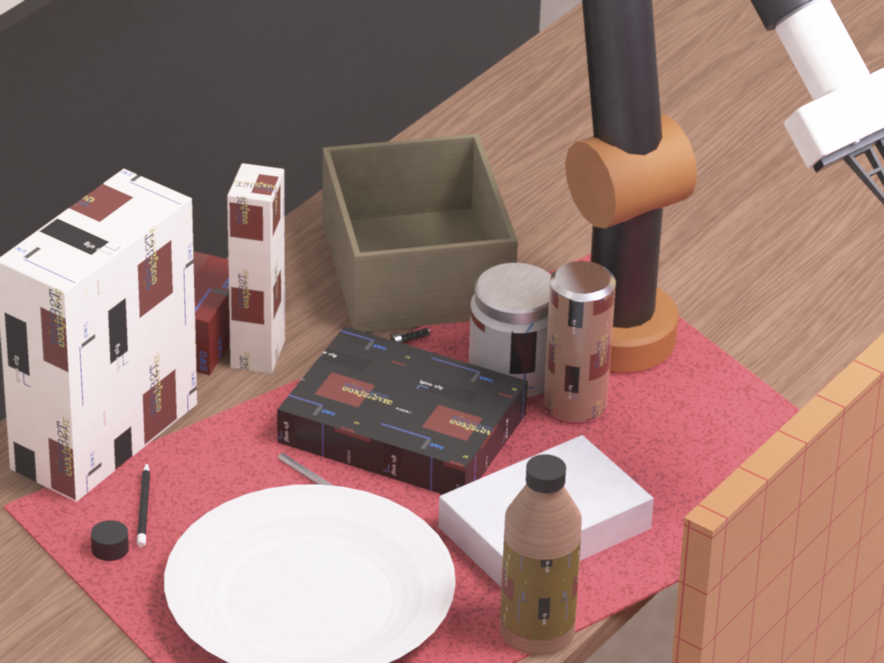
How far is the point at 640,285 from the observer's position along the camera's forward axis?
110.81 inches

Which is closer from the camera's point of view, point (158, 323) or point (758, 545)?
point (758, 545)

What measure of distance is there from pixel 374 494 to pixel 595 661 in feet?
2.895

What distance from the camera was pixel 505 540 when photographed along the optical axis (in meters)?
2.524

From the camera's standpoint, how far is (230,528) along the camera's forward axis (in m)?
2.650

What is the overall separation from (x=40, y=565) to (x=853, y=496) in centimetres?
77.1

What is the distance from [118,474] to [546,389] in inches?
14.16

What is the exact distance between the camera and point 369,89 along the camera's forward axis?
3.503 metres

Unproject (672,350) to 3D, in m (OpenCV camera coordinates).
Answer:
(0.196, 0.016, 2.864)

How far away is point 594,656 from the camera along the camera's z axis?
3546mm

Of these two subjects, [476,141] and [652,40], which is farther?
[476,141]

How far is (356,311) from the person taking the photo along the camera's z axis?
112.92 inches

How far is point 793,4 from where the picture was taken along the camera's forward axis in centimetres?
243.6

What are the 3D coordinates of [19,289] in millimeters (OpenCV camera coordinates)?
(-326, -33, 2599)

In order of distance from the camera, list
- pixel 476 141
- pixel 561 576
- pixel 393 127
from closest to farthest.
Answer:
pixel 561 576
pixel 476 141
pixel 393 127

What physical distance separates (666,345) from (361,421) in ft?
0.941

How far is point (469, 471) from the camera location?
8.851 ft
